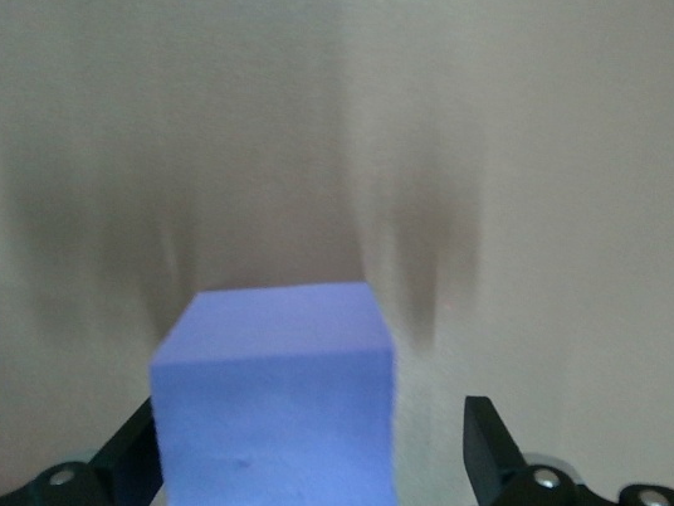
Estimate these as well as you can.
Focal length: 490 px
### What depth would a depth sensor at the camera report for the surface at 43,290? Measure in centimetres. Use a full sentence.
From the look of it, the surface at 43,290 is 17.0 cm from the camera.

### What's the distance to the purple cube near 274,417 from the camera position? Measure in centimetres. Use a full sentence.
From the lens, the purple cube near 274,417 is about 11.6 cm away.

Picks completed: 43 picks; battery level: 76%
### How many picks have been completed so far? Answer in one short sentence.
43 picks have been completed.

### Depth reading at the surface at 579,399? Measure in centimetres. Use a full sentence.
From where the picture was taken, the surface at 579,399 is about 19.4 cm away.

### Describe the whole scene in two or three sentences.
A plain blue block with a slight purple tint sits on a pale, greyish-beige surface, near the bottom of the view. Black gripper fingers reach in on the left and right, with the block close to the left one. Soft, blurry shadows spread across the surface behind the block.

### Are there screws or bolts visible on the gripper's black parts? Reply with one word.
Yes

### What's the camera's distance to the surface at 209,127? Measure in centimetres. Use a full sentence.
The range from the camera to the surface at 209,127 is 16.1 cm.

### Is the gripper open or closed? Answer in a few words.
The gripper is open.

